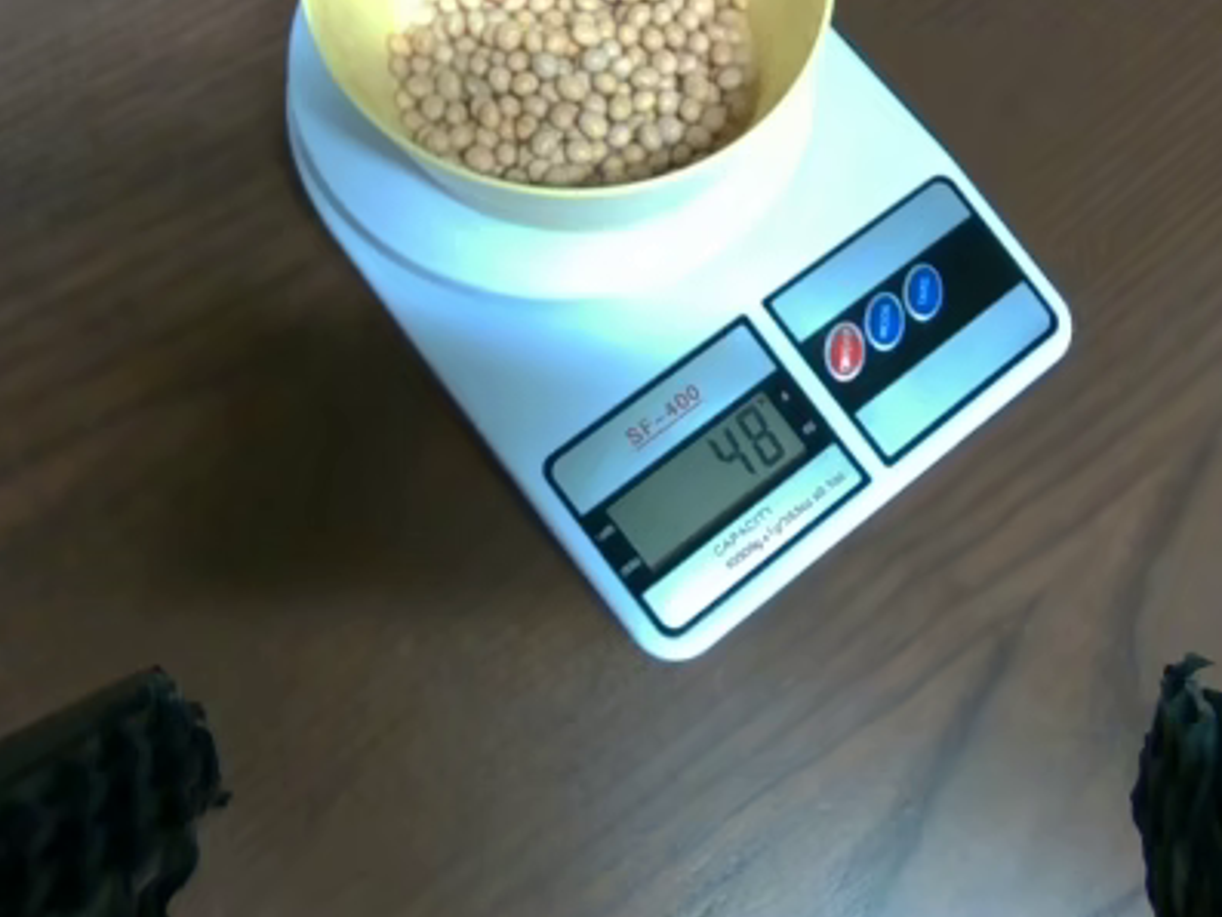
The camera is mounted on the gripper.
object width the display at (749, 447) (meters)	0.019
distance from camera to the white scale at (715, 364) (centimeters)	26.3
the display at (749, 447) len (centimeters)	5.0
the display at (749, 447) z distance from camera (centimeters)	26.0
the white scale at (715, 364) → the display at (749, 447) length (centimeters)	2.3
